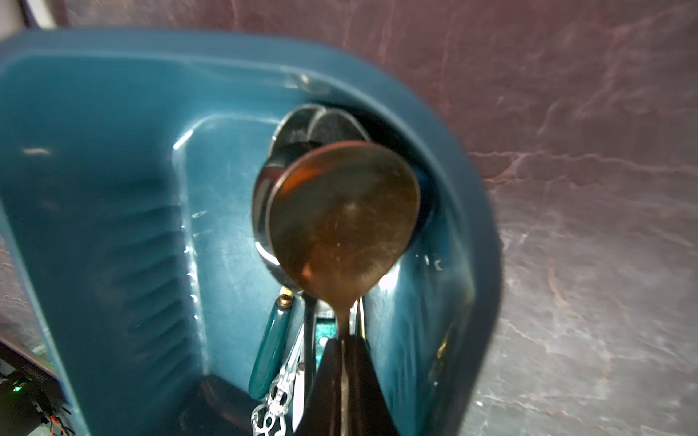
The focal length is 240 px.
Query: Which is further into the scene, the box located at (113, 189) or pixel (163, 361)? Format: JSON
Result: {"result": "pixel (163, 361)"}
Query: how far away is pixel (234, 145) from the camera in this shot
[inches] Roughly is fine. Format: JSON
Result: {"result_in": 5}
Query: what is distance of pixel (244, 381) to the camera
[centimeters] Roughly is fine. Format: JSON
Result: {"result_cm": 18}
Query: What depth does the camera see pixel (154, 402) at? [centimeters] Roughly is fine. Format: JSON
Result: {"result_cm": 16}
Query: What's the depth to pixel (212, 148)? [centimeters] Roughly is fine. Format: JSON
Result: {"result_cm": 13}
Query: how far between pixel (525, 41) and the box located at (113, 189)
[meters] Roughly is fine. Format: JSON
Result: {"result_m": 0.19}
